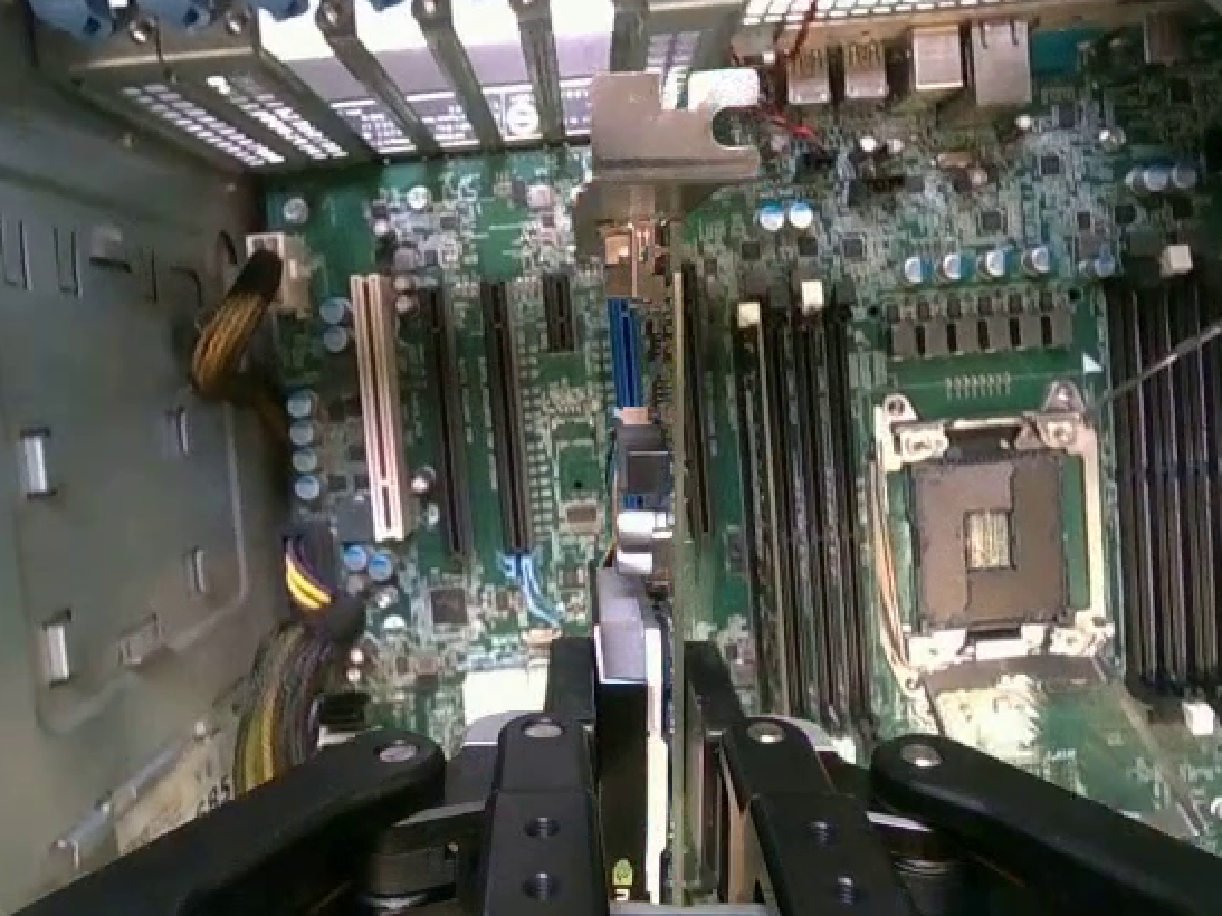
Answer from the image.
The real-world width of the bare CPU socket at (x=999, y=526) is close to 1.9 inches.
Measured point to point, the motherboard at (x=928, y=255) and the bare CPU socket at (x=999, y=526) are 3.7 inches apart.
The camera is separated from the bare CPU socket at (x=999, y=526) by 11.5 inches.
